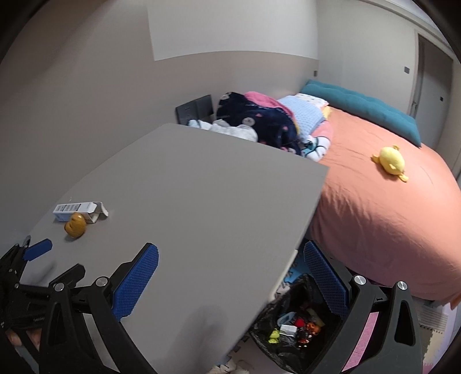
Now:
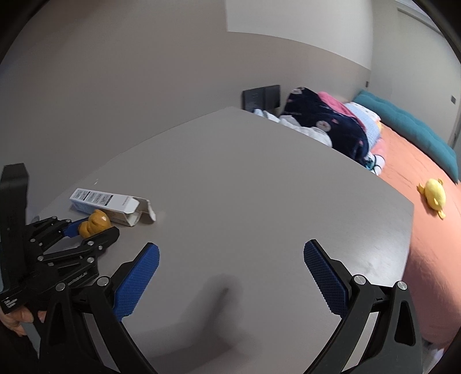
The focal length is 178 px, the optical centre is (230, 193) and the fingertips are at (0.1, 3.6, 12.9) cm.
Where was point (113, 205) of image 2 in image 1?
[81, 210]
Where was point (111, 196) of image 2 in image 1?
[80, 204]
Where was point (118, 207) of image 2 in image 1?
[84, 210]
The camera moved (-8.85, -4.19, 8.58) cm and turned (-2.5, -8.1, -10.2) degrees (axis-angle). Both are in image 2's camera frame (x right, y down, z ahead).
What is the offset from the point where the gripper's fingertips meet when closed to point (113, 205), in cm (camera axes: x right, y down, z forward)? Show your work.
Match in image 1: (81, 210)
Lens distortion: too large to triangulate
Estimated depth ≈ 18.4 cm
Right of the camera ≈ -14.5 cm
Down from the camera ≈ 1.5 cm
From the fingertips = (right, down, depth) - fingertips = (-14.5, 1.5, 18.4) - (0.1, 3.6, 12.9) = (-14.6, -2.1, 5.5) cm
Would the fingertips close on that exact spot? no
